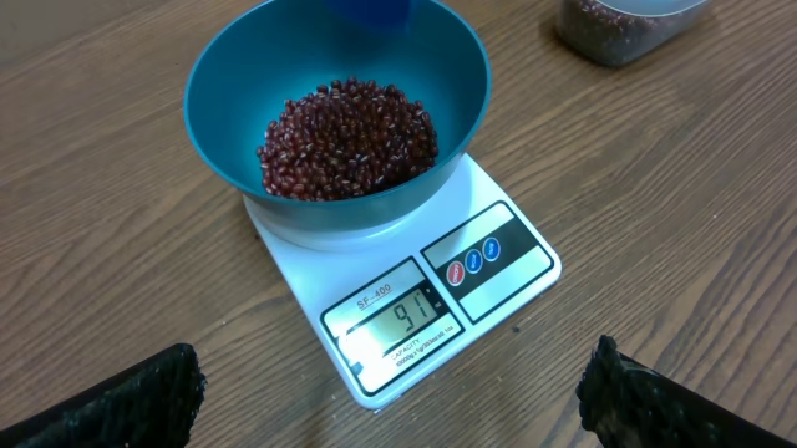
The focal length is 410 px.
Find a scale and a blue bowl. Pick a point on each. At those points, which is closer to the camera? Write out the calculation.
Scale: pixel (407, 285), depth ~ 24.9 cm
Blue bowl: pixel (292, 47), depth ~ 27.6 cm
Comparison: 24.9 < 27.6
Closer: scale
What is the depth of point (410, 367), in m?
0.23
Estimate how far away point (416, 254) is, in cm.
25.7
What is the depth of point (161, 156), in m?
0.33
